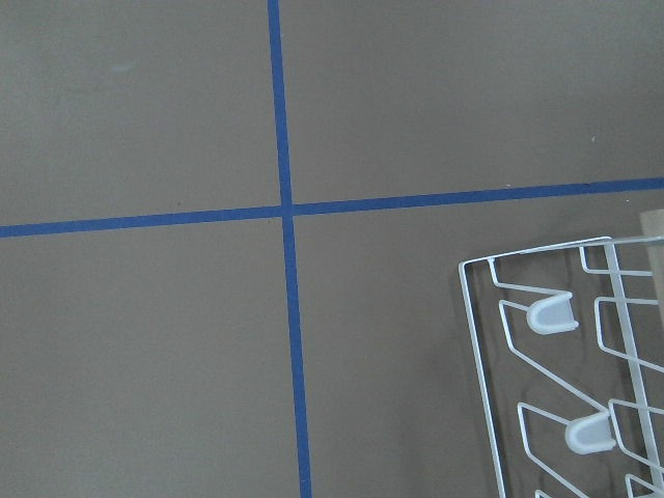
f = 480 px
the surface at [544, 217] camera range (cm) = 43
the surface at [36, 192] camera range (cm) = 44
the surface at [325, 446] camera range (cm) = 42
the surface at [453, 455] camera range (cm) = 42
